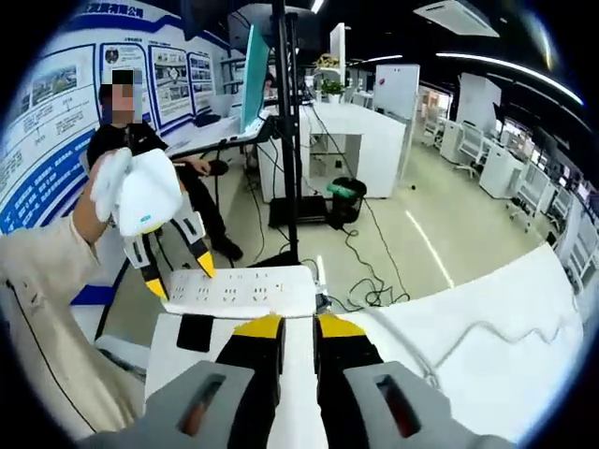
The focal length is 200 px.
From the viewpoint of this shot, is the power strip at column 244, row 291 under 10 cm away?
No
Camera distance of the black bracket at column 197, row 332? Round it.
21 cm
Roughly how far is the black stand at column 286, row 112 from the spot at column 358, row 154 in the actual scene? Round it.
117 cm
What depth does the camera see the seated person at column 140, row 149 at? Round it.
78 cm
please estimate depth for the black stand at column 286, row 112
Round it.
50 cm
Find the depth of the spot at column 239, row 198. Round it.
189 cm
